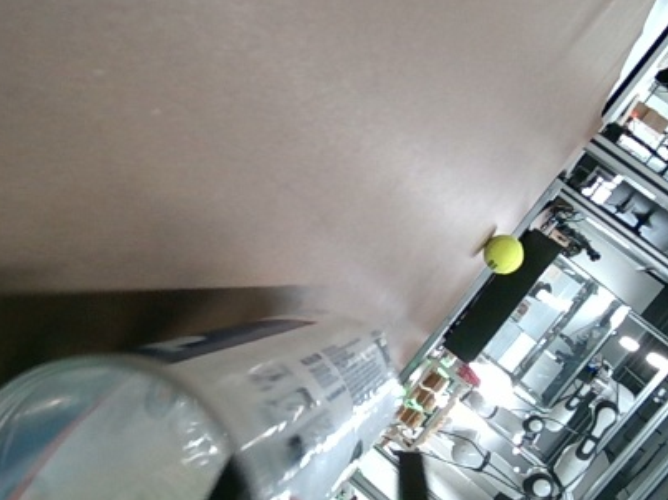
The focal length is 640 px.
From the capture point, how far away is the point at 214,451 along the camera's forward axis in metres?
0.200

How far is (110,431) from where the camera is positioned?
17.3 centimetres

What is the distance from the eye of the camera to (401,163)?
1.048ft

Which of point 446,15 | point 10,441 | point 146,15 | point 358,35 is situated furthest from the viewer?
point 446,15

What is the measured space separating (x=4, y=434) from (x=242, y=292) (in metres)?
0.114

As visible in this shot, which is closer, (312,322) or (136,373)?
(136,373)

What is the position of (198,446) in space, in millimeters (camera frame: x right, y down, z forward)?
(-41, 60, 197)

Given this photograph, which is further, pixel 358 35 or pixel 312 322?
pixel 312 322

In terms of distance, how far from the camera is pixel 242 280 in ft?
0.806

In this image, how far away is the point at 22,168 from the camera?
0.117m

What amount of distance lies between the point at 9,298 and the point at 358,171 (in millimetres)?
162

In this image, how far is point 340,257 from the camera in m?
0.341

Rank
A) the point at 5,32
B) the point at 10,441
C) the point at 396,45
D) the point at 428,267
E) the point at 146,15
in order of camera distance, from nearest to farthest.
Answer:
the point at 5,32, the point at 146,15, the point at 10,441, the point at 396,45, the point at 428,267

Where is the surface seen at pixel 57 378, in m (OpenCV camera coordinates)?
(-0.066, 0.031, 0.155)

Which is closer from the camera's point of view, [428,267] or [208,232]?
[208,232]

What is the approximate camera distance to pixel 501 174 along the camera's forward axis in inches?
26.46

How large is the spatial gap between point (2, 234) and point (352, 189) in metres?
0.173

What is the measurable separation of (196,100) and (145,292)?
0.065 meters

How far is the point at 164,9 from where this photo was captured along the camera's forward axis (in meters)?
0.120

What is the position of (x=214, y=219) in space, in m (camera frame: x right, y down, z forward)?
(-0.035, -0.009, 0.192)

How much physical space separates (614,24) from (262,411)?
601 mm

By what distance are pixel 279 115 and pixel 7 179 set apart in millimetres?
83

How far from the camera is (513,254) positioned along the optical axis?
108.5 centimetres
